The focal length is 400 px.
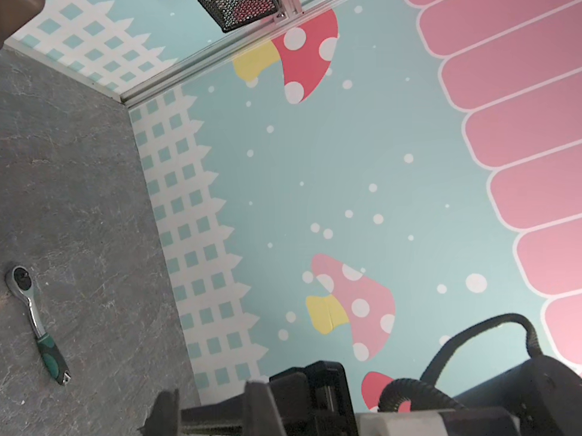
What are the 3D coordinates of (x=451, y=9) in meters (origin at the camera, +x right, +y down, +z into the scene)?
(0.287, -0.365, 0.802)

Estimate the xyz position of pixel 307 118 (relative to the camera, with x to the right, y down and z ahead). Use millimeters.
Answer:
(29, -195, 845)

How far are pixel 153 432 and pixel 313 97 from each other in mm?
818

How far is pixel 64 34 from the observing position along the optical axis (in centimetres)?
63.8

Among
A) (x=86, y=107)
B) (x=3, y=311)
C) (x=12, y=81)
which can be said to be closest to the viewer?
(x=3, y=311)

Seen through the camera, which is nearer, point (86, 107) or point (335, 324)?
point (86, 107)

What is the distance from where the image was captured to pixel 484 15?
793mm

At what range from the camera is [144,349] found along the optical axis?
0.678 metres

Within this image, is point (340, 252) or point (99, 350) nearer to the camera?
point (99, 350)

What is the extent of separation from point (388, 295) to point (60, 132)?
649 mm

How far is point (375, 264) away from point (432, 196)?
15.3 centimetres

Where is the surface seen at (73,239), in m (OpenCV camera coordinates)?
(-0.339, 0.033, 0.576)

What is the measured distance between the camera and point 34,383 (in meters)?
0.442

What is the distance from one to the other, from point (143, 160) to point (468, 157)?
2.197ft

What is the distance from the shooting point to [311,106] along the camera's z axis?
2.770 feet

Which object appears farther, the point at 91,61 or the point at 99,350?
the point at 91,61

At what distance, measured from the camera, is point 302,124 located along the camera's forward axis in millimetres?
847

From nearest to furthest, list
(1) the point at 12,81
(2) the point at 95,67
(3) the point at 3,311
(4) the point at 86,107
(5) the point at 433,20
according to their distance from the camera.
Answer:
1. (3) the point at 3,311
2. (1) the point at 12,81
3. (4) the point at 86,107
4. (2) the point at 95,67
5. (5) the point at 433,20

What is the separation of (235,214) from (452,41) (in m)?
0.512

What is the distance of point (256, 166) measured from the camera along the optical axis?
2.825 ft

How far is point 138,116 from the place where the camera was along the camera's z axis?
0.918 meters

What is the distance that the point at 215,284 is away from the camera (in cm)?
86.8

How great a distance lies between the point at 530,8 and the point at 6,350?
95.3 centimetres
